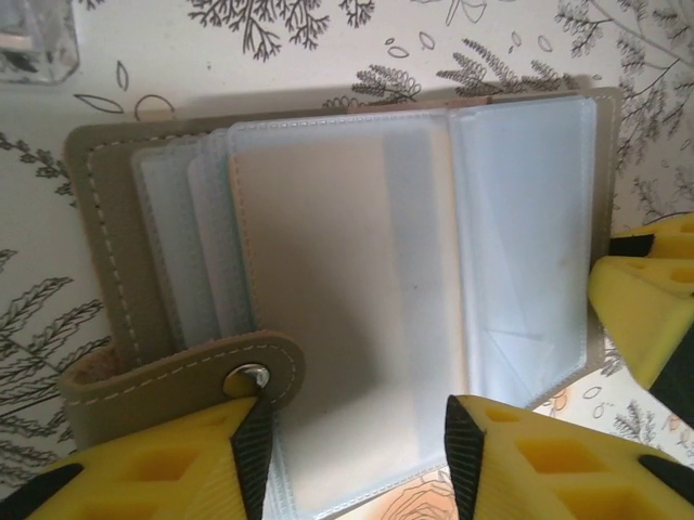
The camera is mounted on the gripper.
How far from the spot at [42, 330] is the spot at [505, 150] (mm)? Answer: roughly 117 millimetres
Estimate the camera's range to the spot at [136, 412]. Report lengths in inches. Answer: About 2.9 inches from the camera.
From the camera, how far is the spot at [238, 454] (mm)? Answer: About 72 millimetres from the camera.
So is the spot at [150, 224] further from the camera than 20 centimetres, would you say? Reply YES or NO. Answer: NO
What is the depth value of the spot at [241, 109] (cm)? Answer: The depth is 9.1 centimetres.
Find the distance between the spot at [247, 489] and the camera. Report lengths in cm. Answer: The camera is 7.7 centimetres from the spot at [247, 489].
